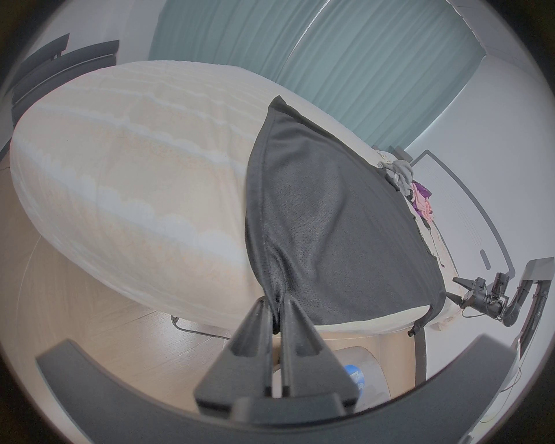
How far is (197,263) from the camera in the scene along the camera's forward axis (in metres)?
0.087

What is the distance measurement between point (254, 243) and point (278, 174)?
87 millimetres

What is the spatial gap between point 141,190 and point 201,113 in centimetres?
14.6

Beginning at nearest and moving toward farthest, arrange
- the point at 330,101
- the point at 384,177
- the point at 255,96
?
the point at 255,96 < the point at 384,177 < the point at 330,101

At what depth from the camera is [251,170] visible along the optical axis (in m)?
0.133

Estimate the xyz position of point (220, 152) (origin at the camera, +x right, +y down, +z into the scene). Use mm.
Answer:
(-55, -67, 131)

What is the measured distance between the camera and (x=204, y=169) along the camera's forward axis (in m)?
0.112

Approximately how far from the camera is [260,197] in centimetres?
11.8

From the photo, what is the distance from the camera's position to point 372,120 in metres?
1.306

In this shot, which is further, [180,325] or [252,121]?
[180,325]

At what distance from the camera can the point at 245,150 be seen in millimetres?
152

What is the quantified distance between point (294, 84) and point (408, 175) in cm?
135.5

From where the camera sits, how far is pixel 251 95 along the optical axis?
1.002 feet

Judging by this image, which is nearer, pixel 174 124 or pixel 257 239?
pixel 257 239

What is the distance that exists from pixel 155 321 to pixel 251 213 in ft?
1.528

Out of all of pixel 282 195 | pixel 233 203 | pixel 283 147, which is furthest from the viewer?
pixel 283 147

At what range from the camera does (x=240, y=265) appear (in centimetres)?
9.5

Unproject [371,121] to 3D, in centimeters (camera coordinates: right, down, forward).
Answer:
(105.5, -112.6, 131.7)

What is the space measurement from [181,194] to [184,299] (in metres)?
0.082

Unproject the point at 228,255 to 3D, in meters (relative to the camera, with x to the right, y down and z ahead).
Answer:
(-0.032, 0.022, 0.093)

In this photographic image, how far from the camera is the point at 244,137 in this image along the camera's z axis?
0.168 m

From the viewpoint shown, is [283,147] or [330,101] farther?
[330,101]

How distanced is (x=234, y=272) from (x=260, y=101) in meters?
0.385
